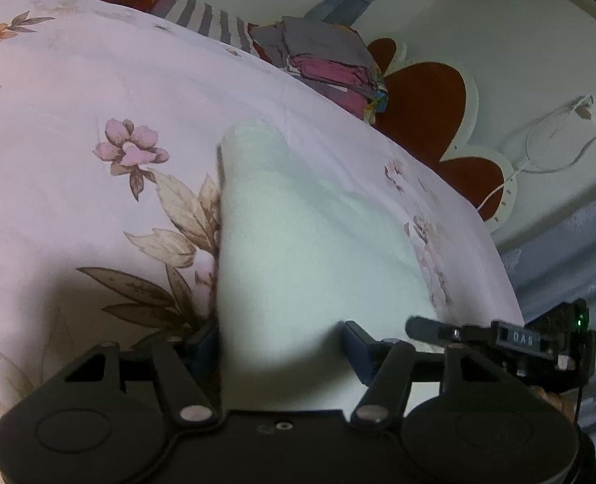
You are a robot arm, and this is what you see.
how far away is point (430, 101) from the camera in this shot Depth: 115.7 centimetres.
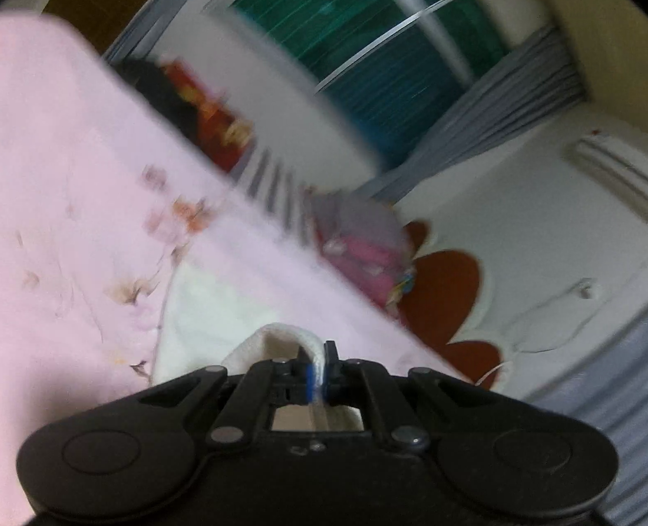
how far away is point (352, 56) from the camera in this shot Depth: 143.6 centimetres.
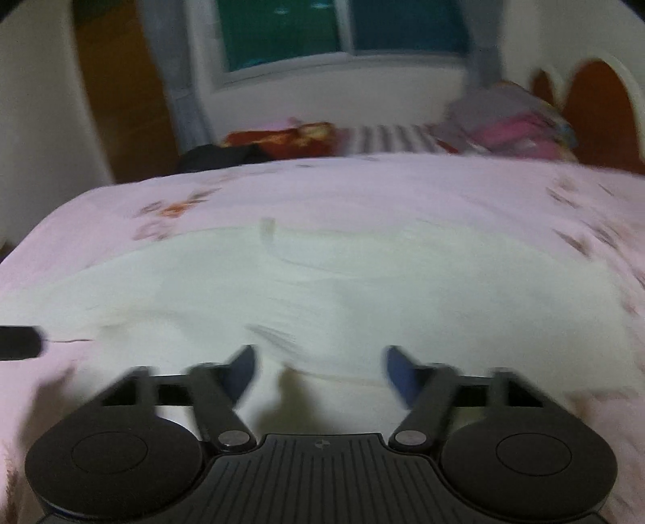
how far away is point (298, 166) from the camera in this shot Depth: 43.6 centimetres.
